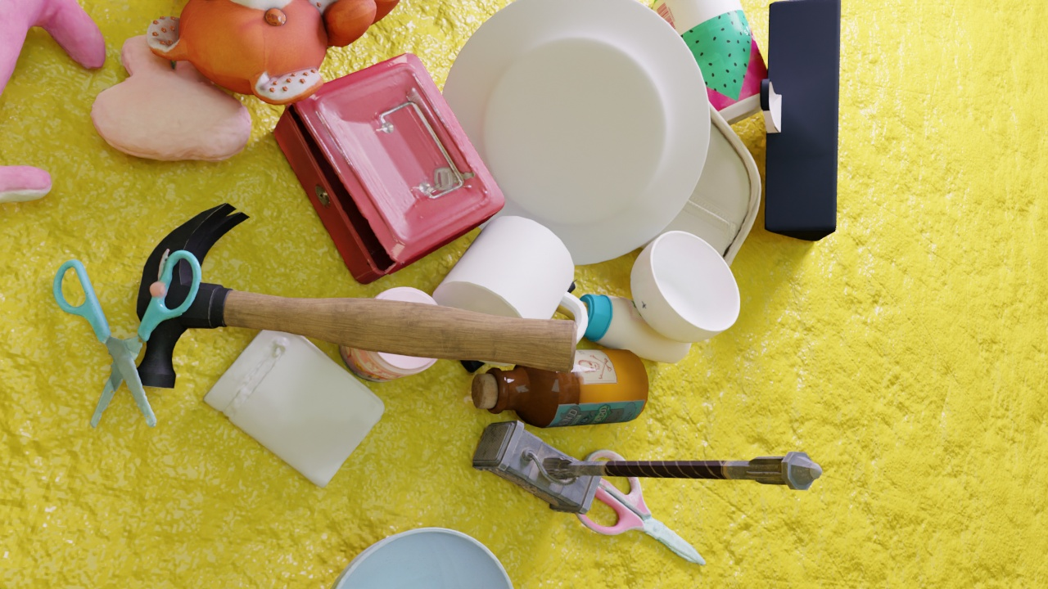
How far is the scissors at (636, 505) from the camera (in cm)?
71.1
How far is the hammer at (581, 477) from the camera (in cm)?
52.8
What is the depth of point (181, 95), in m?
0.536
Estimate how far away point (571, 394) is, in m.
0.627
